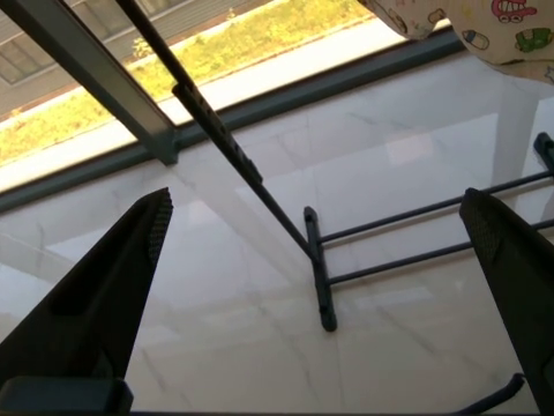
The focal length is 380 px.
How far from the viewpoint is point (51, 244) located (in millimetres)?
1691

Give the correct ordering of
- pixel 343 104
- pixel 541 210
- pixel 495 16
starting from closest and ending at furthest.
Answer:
pixel 495 16
pixel 541 210
pixel 343 104

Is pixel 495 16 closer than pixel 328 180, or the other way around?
pixel 495 16

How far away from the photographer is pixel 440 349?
944mm

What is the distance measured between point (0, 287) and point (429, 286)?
178.4 cm

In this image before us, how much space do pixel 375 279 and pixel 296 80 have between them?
0.886 metres

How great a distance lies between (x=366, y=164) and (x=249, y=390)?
0.803 m

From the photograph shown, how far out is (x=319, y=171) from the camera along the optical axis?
1363 millimetres

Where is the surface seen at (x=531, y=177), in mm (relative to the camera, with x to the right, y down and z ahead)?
(725, -87, 1060)

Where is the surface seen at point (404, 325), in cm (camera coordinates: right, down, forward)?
(34.0, 31.4, 100.2)

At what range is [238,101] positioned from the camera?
63.47 inches

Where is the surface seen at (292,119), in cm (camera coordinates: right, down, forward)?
(6.1, -35.6, 153.3)

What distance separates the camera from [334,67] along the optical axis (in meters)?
1.512

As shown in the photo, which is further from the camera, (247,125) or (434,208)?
(247,125)

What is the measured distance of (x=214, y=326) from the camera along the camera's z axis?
3.929ft

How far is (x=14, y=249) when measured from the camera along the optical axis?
177.3 centimetres

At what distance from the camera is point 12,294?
1.634 metres

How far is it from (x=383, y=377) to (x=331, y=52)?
3.913 ft

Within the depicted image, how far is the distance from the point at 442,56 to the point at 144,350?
149.5 cm

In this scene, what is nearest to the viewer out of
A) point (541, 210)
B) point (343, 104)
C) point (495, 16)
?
point (495, 16)

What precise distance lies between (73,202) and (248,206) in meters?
0.939

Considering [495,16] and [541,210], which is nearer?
[495,16]

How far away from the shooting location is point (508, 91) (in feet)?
4.071
